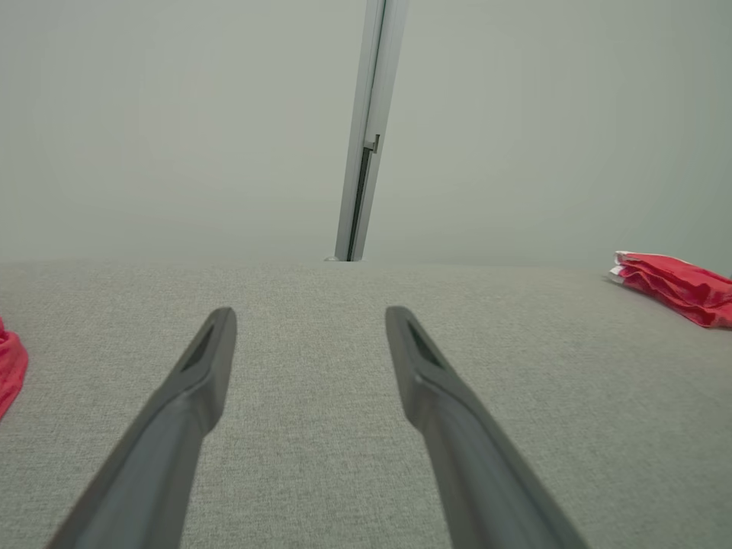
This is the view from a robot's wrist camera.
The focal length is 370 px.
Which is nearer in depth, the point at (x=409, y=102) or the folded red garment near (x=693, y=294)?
the folded red garment near (x=693, y=294)
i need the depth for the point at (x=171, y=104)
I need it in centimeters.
roughly 61.8 centimeters
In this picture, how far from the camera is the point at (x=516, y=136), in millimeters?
roughly 798 millimeters
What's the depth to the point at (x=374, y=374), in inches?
roughly 11.4 inches
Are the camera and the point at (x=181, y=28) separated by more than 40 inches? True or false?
false
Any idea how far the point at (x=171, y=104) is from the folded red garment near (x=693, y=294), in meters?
roughly 0.822 meters
